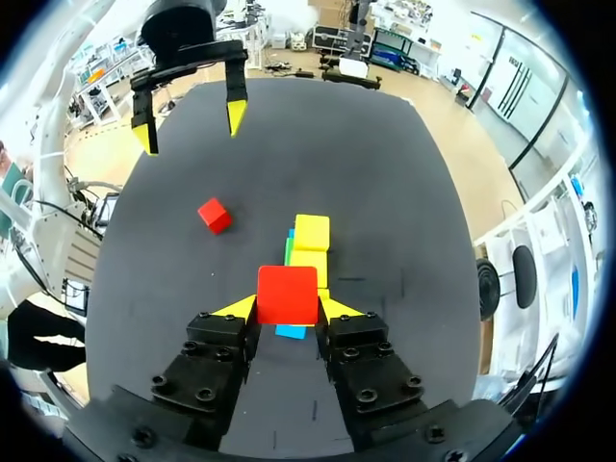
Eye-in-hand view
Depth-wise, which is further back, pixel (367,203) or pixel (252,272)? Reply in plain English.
Depth comparison of pixel (367,203) and pixel (252,272): the farther is pixel (367,203).

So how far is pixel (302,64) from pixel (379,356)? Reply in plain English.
The distance separating pixel (302,64) and pixel (379,356) is roughly 295.6cm.

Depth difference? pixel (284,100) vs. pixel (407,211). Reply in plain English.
The range offset of pixel (284,100) beyond pixel (407,211) is 11.7cm.

